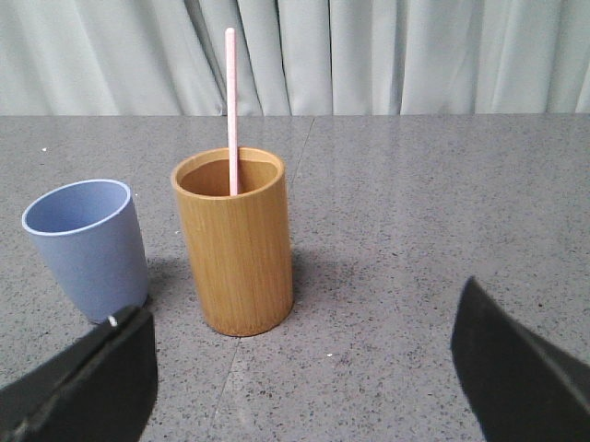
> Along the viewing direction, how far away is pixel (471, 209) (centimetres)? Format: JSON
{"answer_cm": 49.0}
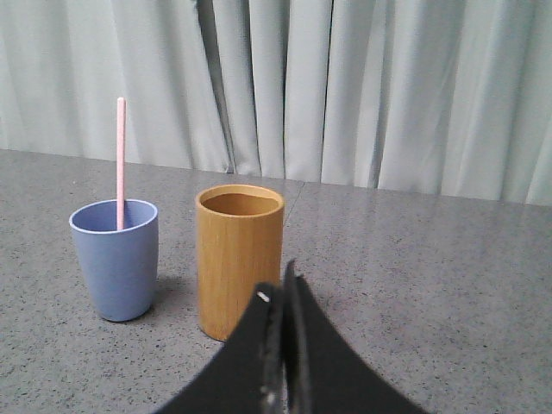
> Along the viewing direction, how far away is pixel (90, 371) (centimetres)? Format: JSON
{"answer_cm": 36.1}
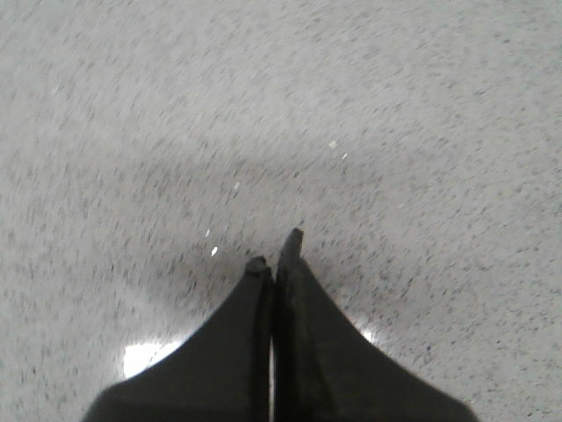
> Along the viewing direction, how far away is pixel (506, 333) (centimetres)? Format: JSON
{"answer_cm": 27.8}
